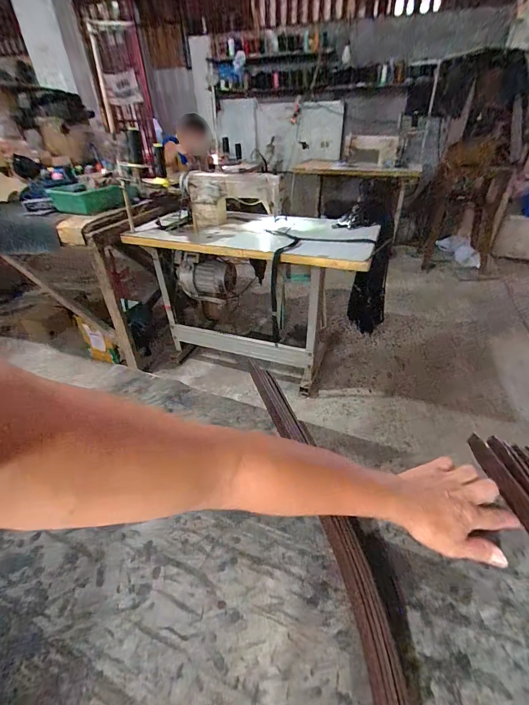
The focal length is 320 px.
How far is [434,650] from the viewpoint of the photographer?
12.32 inches

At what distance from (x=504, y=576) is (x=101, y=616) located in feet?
1.424

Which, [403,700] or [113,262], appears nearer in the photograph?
[403,700]

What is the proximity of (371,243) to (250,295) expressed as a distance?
1278 millimetres

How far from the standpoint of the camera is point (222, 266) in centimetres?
137.9

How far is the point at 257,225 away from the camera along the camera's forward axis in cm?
151.3

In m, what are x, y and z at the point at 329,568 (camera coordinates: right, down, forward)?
(0.073, 0.244, 0.367)

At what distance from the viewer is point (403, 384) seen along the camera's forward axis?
171.8 cm

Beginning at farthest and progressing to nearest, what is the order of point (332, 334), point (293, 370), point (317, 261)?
point (332, 334) → point (293, 370) → point (317, 261)

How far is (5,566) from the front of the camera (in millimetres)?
362

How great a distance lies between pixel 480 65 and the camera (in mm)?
1896

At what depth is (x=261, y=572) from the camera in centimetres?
36.4

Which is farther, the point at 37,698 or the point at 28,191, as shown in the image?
the point at 28,191

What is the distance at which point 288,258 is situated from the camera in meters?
1.222

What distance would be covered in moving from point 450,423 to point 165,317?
161.0 centimetres

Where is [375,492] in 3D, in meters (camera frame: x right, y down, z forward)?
(0.120, 0.152, 0.351)

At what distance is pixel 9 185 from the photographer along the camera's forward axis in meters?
1.666

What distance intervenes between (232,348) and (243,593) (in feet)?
4.538

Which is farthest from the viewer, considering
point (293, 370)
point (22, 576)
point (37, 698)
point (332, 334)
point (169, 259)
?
point (332, 334)

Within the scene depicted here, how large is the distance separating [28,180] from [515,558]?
223.8cm

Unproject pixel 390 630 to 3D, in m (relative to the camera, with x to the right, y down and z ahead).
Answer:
(0.128, 0.281, 0.327)

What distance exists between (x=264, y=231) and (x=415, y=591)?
4.409ft
